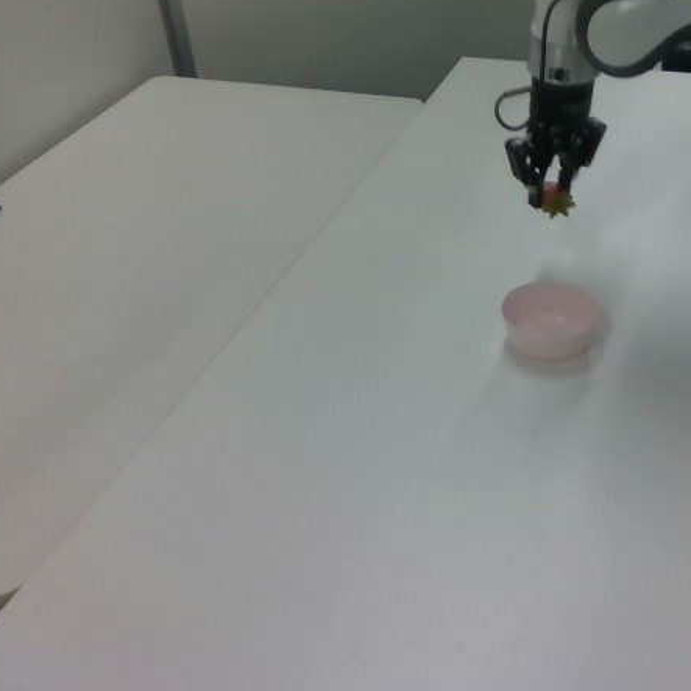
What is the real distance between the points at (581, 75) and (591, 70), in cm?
1.5
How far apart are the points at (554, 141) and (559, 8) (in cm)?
16.8
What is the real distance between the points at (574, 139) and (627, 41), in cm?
23.9
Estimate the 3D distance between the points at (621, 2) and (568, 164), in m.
0.30
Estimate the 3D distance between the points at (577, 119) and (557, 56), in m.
0.09
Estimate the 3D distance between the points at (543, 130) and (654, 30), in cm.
23.9
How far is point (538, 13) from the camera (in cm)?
106.3
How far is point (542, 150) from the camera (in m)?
1.16
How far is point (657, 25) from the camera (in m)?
0.92
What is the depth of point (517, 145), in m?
1.14
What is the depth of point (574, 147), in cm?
117.5
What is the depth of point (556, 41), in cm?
106.0
